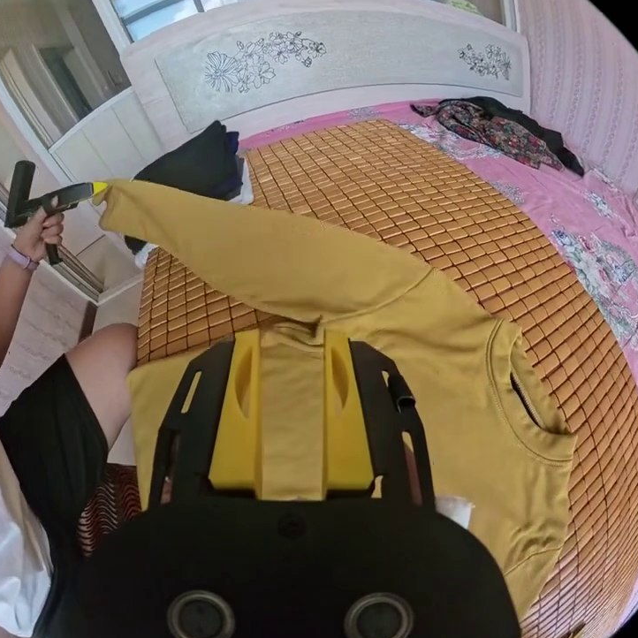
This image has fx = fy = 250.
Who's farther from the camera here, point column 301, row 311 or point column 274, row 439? point column 301, row 311
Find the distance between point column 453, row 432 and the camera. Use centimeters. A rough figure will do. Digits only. 25
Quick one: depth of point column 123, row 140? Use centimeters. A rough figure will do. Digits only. 64
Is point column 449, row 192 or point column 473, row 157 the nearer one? point column 449, row 192
